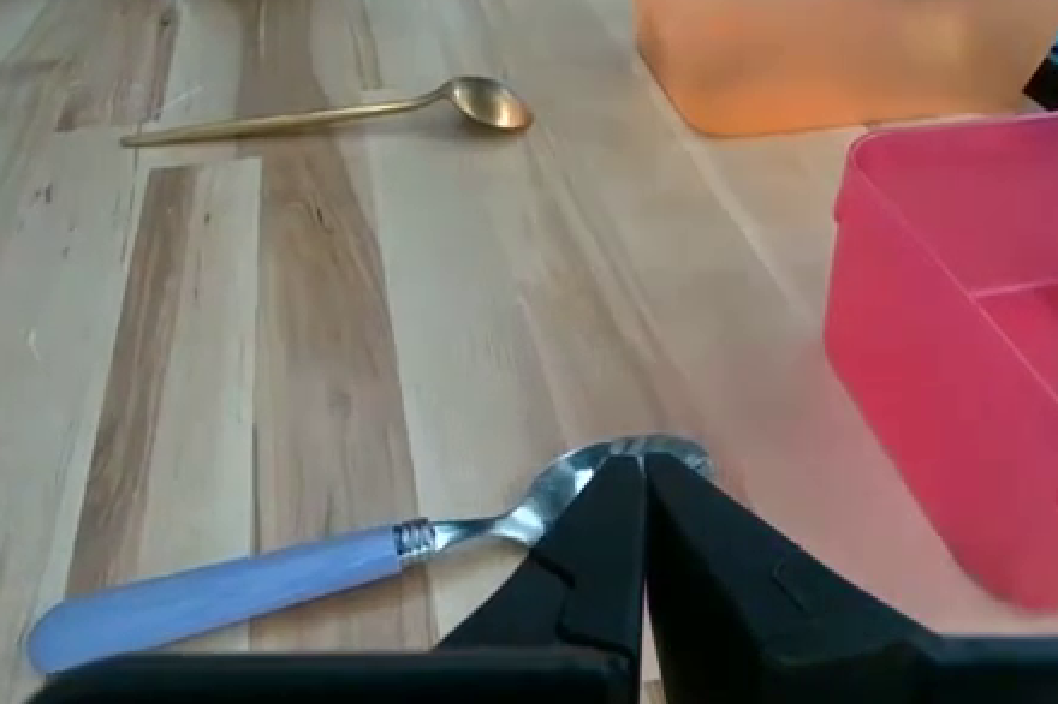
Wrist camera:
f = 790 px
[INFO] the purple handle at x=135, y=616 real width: 0.015 meters.
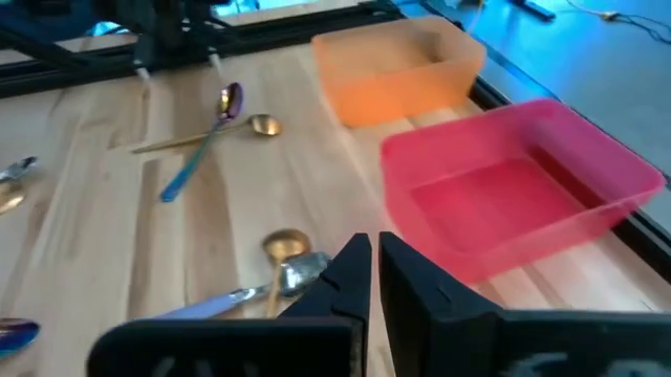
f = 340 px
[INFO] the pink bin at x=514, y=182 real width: 0.132 meters.
